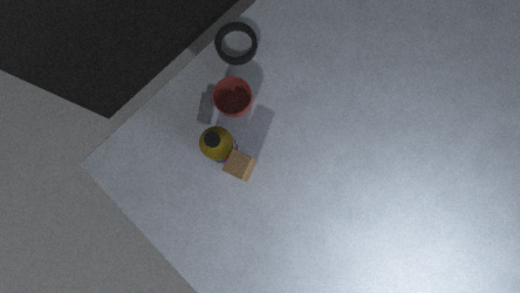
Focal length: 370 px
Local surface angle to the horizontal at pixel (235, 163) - 0 deg
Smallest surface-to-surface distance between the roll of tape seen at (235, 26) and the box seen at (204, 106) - 0.086 m
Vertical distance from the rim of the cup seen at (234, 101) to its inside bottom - 0.064 m
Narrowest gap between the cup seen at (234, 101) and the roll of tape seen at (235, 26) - 0.051 m
